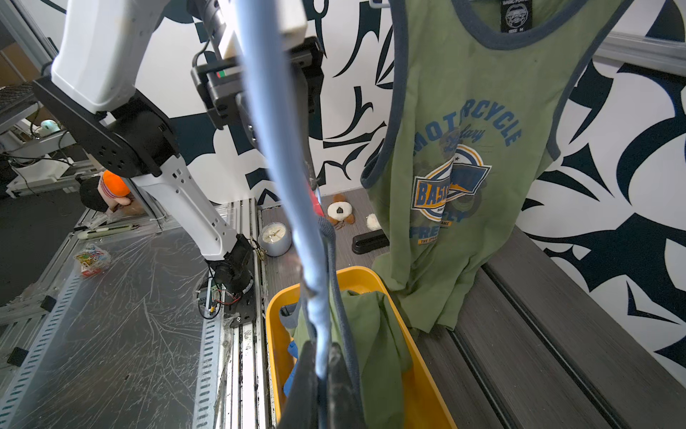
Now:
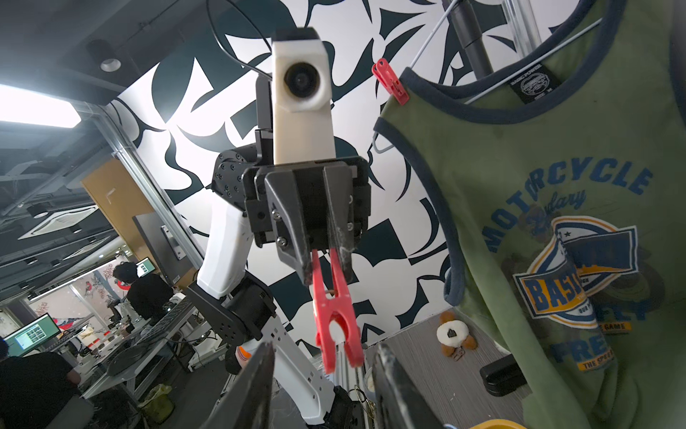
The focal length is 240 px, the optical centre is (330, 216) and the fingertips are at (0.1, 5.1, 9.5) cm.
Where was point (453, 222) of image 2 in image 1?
[400, 118]
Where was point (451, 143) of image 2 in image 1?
[436, 37]
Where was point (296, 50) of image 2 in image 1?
out of view
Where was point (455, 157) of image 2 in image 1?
[431, 54]
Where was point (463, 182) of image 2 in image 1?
[424, 83]
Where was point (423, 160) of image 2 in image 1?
[407, 41]
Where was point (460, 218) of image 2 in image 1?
[406, 117]
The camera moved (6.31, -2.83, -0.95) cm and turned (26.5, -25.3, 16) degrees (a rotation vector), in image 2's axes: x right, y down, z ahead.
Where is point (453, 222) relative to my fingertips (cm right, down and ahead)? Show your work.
Match in image 1: (400, 118)
Lens distortion: small, but non-square pixels can throw off triangulation
Depth ≈ 30.9 cm
Right of the camera = (x − centre x) × depth / focal length = (453 − 330) × 30.9 / 240 = 15.8 cm
Down from the camera = (y − centre y) × depth / focal length = (222 − 216) × 30.9 / 240 = 0.8 cm
Offset = (right, down, depth) − fingertips = (15.8, 0.8, 30.9) − (0.1, 5.1, 9.5) = (15.7, -4.3, 21.4) cm
Between the fingers? no
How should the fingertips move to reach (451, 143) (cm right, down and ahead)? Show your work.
Match in image 1: (436, 37)
Lens distortion: small, but non-square pixels can throw off triangulation
Depth ≈ 28.2 cm
Right of the camera ≈ 14.3 cm
Down from the camera ≈ -8.0 cm
Offset = (right, down, depth) − fingertips = (14.3, -8.0, 28.2) − (0.1, 5.1, 9.5) = (14.2, -13.1, 18.7) cm
Between the fingers? no
